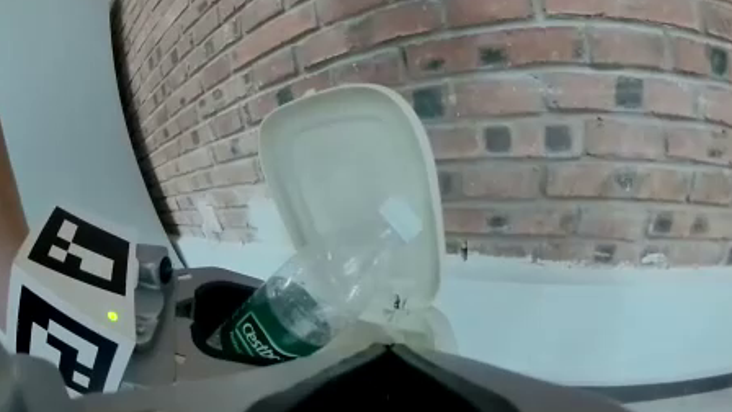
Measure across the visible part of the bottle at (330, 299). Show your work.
Real span ~ 5.7 cm
Opposite edges: (294, 256), (351, 323)
Apparent span = sqrt((351 - 294)**2 + (323 - 256)**2) = 88 px
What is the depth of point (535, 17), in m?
0.223
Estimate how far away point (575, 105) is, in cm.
25.3
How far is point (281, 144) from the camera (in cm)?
22.8
